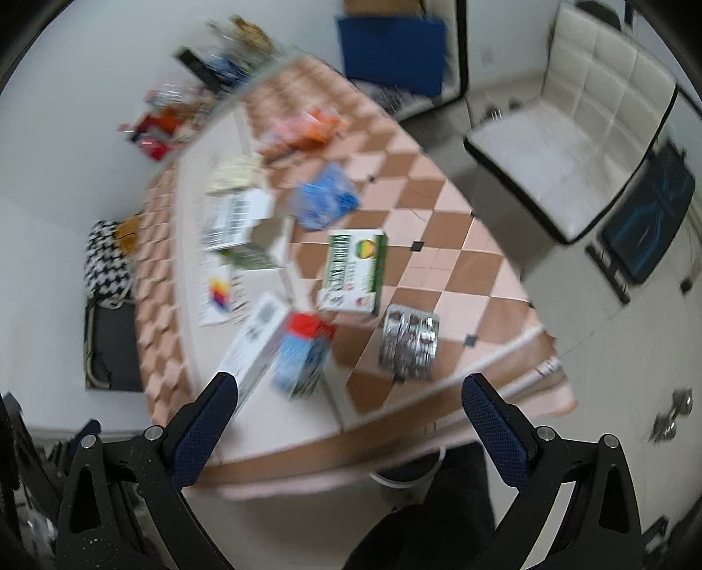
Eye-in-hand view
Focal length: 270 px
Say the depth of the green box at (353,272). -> 29.4 centimeters.
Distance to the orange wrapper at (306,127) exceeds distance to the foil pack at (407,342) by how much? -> 8.3 centimeters.
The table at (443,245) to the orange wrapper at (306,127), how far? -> 27.6 centimeters.
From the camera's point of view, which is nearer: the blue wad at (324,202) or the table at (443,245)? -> The table.
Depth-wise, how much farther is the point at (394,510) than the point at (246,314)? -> 45.2 centimeters.
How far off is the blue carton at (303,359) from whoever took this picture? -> 26.8 centimeters.
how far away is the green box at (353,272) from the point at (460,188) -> 101.0 centimeters.
